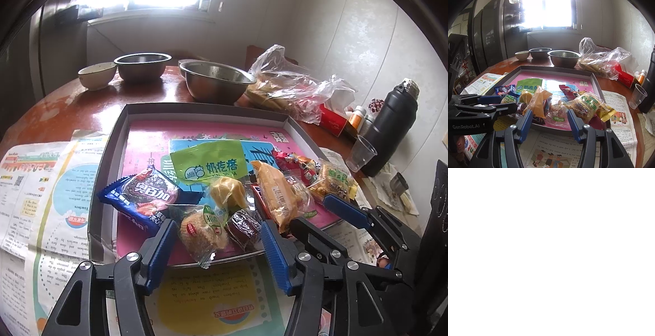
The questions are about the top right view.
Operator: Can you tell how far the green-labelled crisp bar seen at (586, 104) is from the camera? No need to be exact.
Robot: I'd estimate 11 centimeters.
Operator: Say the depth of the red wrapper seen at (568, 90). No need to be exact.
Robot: About 18 centimeters.
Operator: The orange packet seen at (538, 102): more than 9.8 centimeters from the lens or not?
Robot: Yes
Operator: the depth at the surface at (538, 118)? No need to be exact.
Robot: That's 14 centimeters.
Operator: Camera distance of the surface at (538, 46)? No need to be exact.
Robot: Depth: 124 centimeters.
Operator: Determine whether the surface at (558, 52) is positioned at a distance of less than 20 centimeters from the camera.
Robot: No
